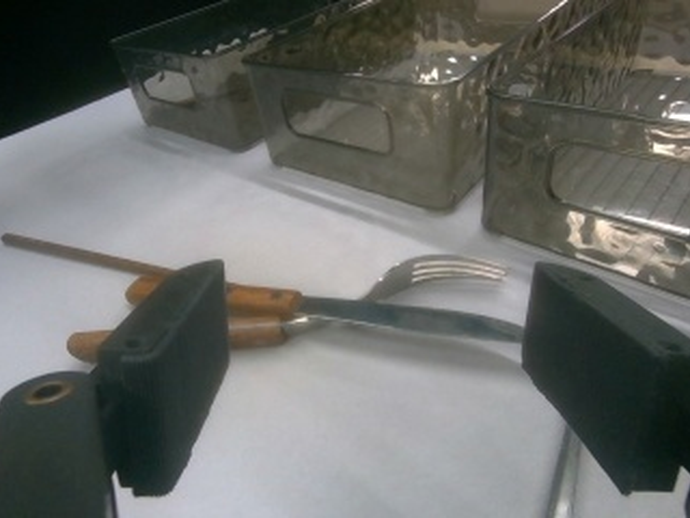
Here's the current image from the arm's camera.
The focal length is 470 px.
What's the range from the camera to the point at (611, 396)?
7.7 cm
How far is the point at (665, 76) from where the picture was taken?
37.6 cm
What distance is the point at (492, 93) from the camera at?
21.0 cm
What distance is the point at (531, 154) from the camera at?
21.3 cm
